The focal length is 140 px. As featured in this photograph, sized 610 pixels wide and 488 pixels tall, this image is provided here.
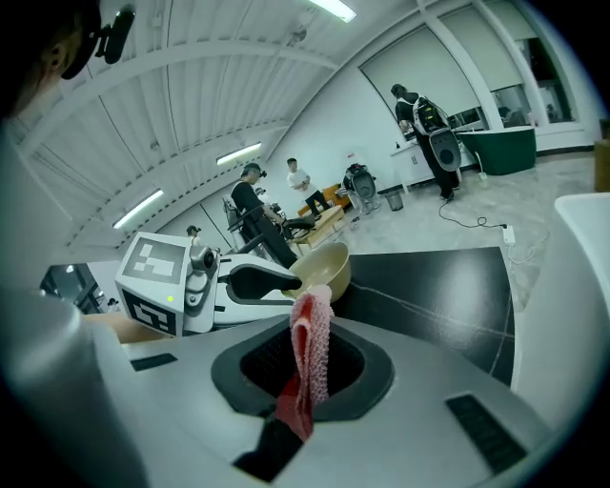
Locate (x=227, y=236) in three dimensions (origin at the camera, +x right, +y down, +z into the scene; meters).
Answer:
(-2.563, -0.237, 4.370)

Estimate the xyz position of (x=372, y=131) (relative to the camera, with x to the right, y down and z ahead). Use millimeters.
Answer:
(1344, -2288, 2316)

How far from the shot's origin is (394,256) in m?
0.209

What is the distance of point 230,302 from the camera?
0.434 feet

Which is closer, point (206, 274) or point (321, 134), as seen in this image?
point (206, 274)

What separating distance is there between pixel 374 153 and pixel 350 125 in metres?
0.809

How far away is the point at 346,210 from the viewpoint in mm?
3472

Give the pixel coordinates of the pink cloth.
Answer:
[314,325]

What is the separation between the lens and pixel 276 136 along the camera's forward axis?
3622 mm

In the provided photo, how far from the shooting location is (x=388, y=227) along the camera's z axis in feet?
5.716

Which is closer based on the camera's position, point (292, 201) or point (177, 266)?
point (177, 266)

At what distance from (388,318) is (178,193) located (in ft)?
15.839

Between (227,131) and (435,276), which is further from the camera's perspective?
(227,131)

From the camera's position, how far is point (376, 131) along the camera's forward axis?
226.5 cm

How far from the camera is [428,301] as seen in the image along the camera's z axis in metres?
0.118

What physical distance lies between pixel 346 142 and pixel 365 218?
1.894 m

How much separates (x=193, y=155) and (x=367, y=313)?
11.248 feet

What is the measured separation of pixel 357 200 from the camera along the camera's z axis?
2516 millimetres
